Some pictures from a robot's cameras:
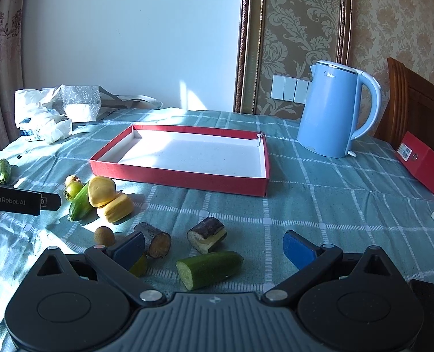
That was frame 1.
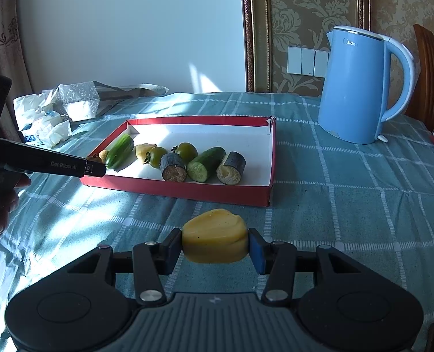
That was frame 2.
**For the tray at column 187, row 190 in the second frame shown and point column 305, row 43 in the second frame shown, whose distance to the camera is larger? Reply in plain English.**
Point column 305, row 43 in the second frame shown, I'd say.

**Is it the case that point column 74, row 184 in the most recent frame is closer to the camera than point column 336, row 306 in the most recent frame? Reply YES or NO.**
NO

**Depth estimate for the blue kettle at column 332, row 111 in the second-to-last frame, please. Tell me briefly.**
17.2 inches.

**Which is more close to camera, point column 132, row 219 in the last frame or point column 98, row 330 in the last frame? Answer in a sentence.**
It's point column 98, row 330 in the last frame.

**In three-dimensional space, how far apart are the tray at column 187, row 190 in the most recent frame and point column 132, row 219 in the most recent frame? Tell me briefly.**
Roughly 3.3 inches in a straight line.

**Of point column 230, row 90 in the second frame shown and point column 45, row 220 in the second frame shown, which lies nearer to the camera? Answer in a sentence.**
That would be point column 45, row 220 in the second frame shown.

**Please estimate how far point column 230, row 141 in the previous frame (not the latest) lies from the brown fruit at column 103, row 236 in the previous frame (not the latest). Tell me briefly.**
About 13.2 inches apart.

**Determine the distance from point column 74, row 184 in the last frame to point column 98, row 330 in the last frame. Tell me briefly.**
14.6 inches or so.

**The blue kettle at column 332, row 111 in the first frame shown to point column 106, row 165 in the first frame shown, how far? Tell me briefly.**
Somewhere around 19.4 inches.

